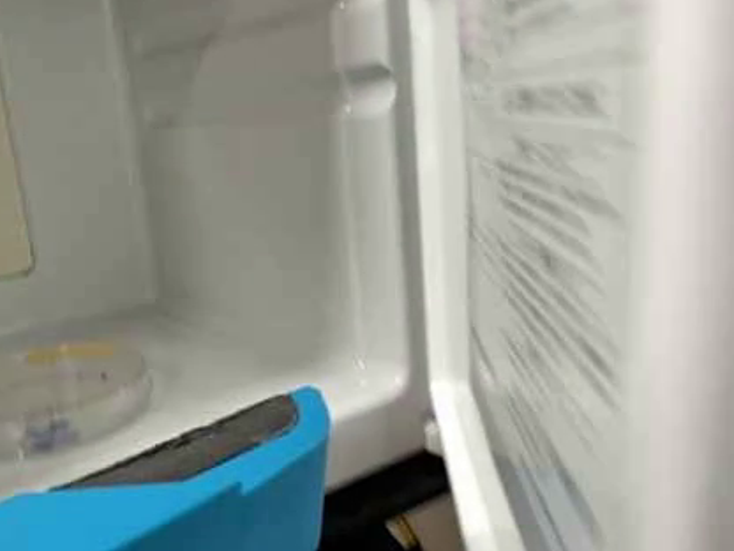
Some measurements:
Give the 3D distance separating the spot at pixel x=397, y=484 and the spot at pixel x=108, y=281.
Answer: About 0.237 m.
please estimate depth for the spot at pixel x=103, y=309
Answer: About 0.492 m.
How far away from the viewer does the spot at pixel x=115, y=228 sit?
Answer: About 0.493 m.
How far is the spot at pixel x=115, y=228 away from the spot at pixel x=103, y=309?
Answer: About 0.052 m.
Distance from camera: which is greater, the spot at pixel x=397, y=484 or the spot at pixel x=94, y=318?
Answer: The spot at pixel x=94, y=318.
